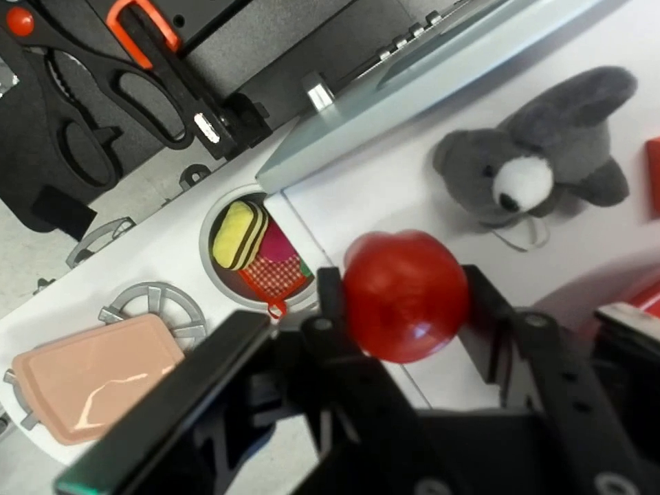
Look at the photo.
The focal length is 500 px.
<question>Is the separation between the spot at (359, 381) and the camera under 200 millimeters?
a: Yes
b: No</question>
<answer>a</answer>
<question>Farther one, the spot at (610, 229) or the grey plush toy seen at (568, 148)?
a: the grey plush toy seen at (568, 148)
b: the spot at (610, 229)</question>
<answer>b</answer>
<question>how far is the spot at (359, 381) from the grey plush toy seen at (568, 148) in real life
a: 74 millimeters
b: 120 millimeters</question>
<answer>b</answer>
